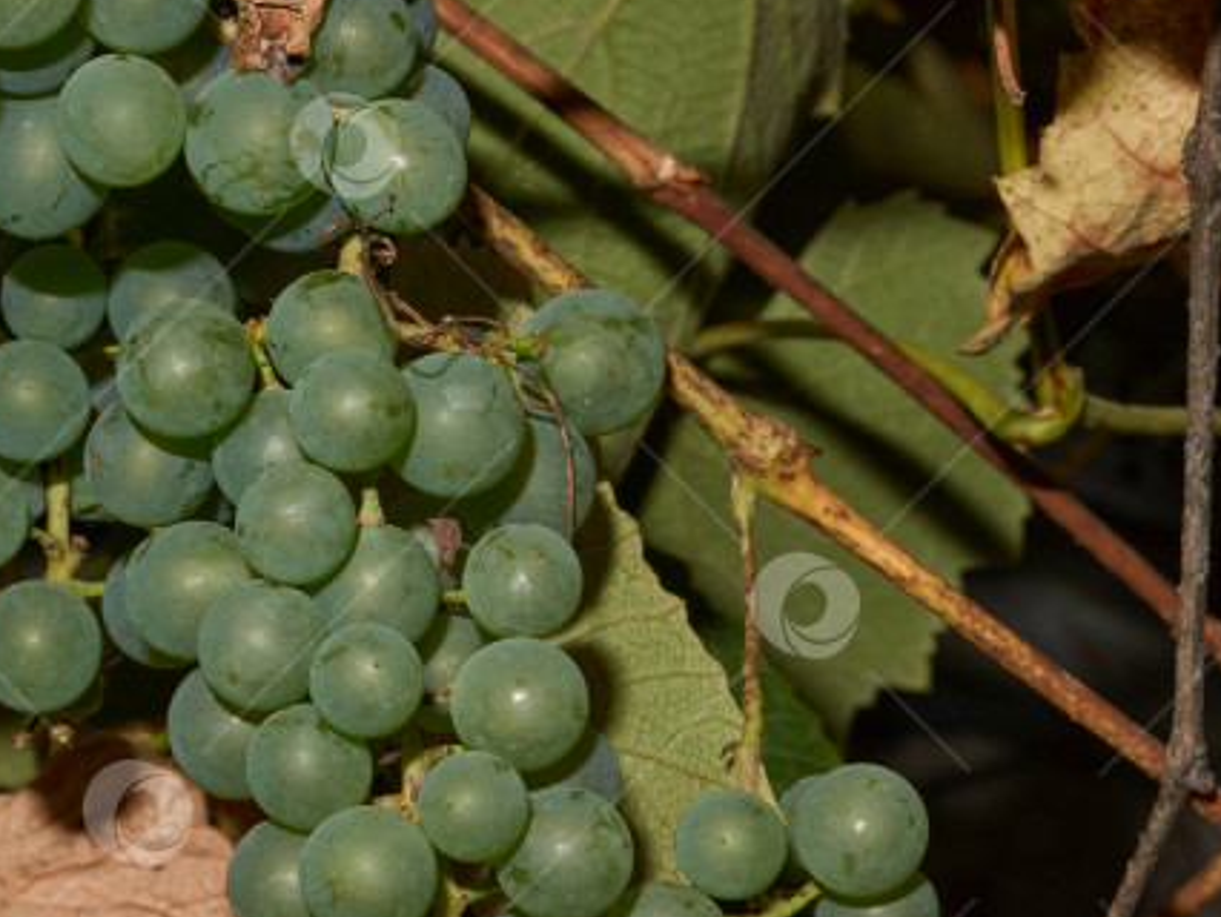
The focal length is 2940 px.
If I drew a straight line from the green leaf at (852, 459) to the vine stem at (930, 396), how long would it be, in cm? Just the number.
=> 4.1
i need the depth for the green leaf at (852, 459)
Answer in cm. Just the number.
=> 37.1
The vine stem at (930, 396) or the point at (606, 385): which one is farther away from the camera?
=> vine stem at (930, 396)
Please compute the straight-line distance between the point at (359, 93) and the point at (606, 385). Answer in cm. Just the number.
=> 3.5
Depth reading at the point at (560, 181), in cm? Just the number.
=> 32.4
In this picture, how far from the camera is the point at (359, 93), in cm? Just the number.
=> 26.5
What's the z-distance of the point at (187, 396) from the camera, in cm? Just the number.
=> 26.1
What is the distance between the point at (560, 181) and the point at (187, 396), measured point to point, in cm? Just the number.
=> 8.0
